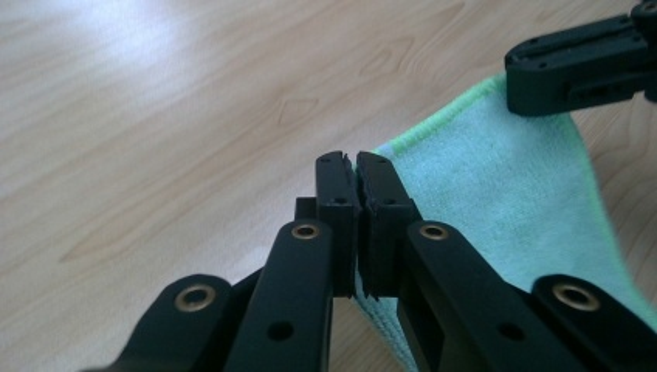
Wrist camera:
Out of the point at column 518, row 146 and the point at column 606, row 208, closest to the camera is the point at column 518, row 146.
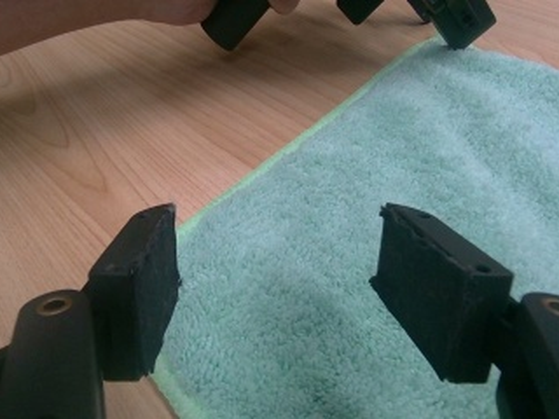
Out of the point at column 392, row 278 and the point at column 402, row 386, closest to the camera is the point at column 392, row 278.
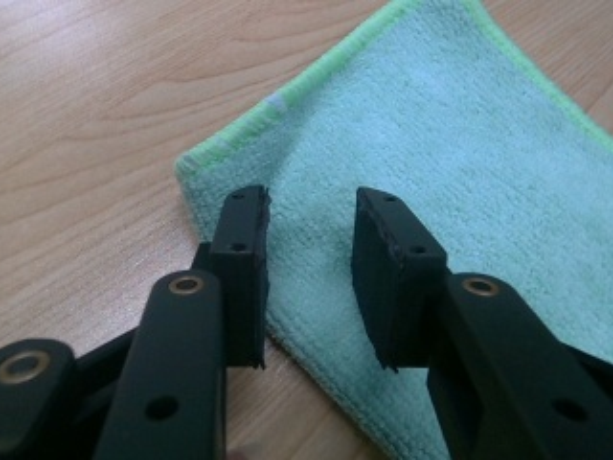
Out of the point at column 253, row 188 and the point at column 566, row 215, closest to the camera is the point at column 253, row 188.
